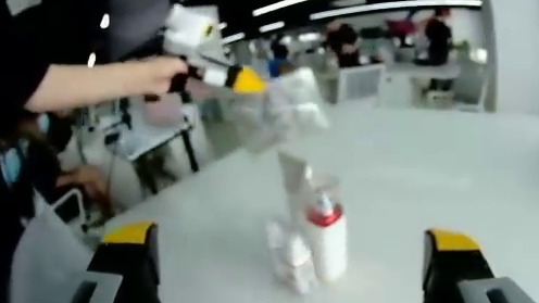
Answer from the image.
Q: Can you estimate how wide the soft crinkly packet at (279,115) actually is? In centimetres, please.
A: 9.8
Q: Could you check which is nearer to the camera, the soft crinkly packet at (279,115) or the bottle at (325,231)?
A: bottle
